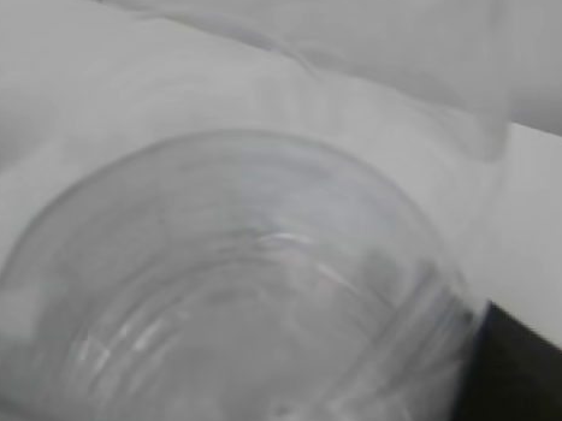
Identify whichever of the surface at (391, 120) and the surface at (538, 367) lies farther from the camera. It would be the surface at (391, 120).
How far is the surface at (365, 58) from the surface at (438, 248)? They're about 14.1 centimeters apart.
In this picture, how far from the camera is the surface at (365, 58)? That's 33.4 centimeters.
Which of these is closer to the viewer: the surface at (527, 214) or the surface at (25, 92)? Going with the surface at (527, 214).
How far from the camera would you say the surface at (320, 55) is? That's 34.4 centimeters.
